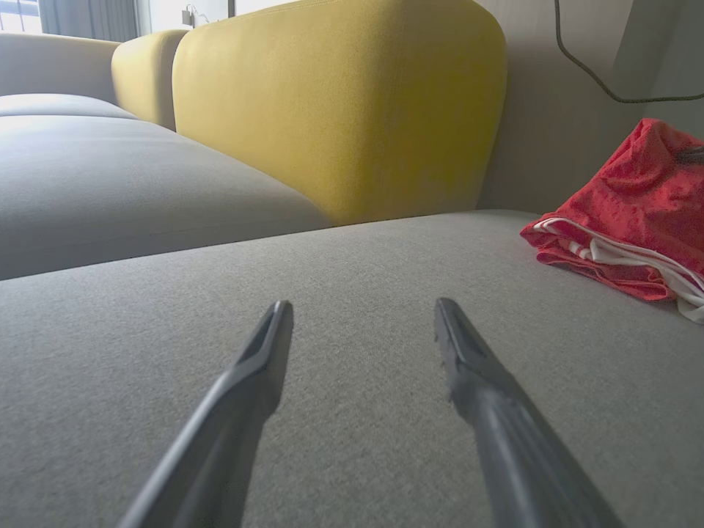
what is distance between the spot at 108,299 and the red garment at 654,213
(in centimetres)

approx. 40 cm

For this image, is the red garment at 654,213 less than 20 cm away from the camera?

no

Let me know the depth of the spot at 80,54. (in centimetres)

approx. 183 cm

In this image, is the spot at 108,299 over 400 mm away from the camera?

no

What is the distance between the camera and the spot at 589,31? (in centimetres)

approx. 52 cm

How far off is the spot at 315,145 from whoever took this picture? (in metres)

approx. 0.62 m

